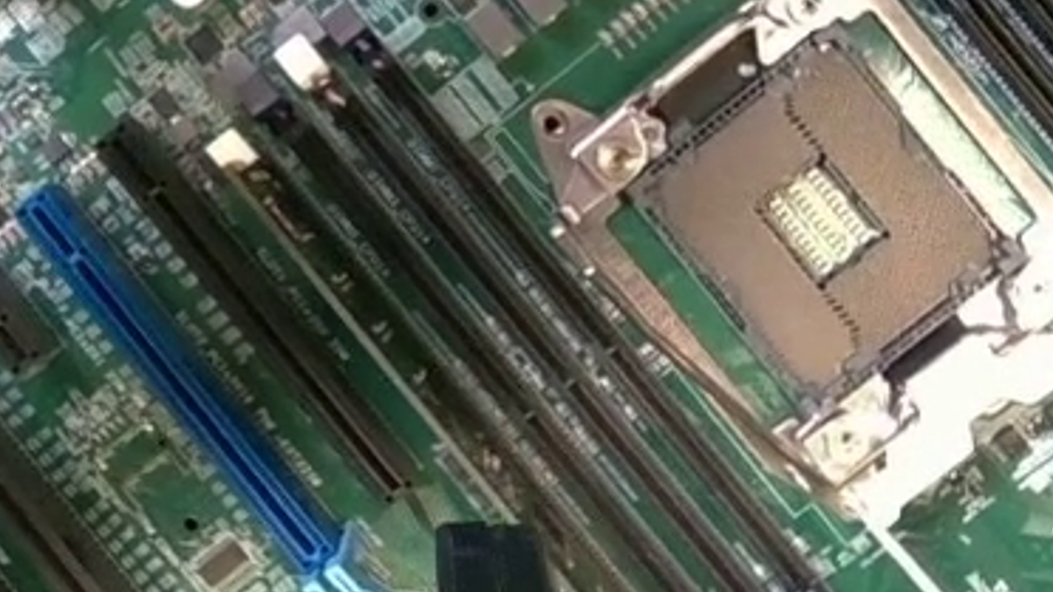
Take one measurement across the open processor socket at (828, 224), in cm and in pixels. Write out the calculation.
Real size ≈ 7.8 cm
Opposite edges: (672, 350), (986, 99)
Size in pixels = √((986 - 672)² + (350 - 99)²) = 402 px
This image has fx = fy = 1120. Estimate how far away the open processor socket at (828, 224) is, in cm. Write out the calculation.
Depth = focal length × real size / size in pixels = 1120 × 7.8 / 402 = 21.7 cm
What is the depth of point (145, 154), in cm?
21.5
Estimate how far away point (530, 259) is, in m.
0.214
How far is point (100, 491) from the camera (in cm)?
22.6
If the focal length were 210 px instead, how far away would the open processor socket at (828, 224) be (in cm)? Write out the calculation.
Depth = focal length × real size / size in pixels = 210 × 7.8 / 402 = 4.1 cm
